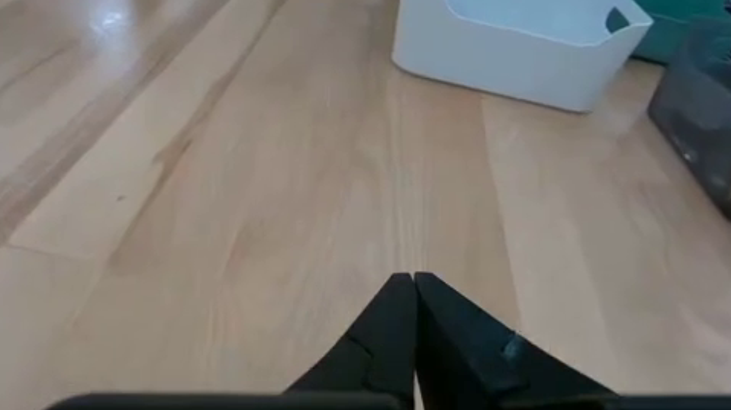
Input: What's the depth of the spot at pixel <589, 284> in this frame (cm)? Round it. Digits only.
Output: 28
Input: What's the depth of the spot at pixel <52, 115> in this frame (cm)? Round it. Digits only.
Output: 29
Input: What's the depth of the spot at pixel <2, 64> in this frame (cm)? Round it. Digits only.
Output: 32
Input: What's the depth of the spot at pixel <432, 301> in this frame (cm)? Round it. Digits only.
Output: 9
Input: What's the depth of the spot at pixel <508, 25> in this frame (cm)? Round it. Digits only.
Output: 48
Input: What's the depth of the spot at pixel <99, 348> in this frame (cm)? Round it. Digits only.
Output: 19
